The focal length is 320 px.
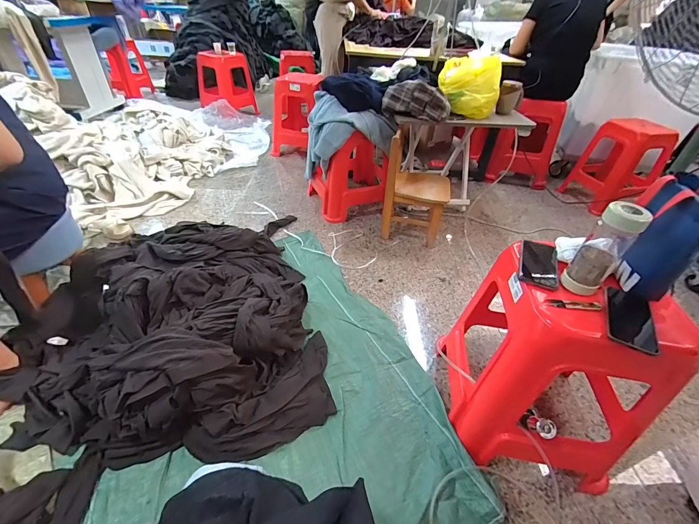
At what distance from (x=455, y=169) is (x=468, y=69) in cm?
84.7

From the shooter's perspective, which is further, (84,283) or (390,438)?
(84,283)

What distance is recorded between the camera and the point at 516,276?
0.703m

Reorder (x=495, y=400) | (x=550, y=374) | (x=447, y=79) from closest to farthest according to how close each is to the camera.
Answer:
(x=550, y=374) → (x=495, y=400) → (x=447, y=79)

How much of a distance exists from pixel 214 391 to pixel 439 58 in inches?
69.78

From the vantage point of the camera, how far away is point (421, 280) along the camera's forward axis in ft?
4.535

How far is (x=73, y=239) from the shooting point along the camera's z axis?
110.0 cm

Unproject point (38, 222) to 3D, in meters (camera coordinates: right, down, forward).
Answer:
(-0.912, -0.115, 0.935)

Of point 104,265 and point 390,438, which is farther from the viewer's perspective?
point 104,265

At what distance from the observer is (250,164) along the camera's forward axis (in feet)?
6.954

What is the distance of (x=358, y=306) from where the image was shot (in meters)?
1.241

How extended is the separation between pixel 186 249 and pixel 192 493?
903 millimetres

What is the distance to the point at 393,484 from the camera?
2.649 ft

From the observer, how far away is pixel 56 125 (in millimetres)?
1522

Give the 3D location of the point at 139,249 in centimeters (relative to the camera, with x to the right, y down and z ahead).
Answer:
(-77.5, -4.6, 117.8)

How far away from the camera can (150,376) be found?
789mm

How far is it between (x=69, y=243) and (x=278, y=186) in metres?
1.074

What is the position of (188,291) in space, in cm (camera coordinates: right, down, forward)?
(-52.2, 9.4, 103.5)

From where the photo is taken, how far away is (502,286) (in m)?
0.750

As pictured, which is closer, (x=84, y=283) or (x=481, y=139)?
(x=84, y=283)

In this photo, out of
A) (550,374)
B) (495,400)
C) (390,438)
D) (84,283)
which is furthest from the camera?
(84,283)

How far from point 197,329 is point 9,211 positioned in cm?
57.8

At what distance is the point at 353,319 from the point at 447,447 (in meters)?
0.507
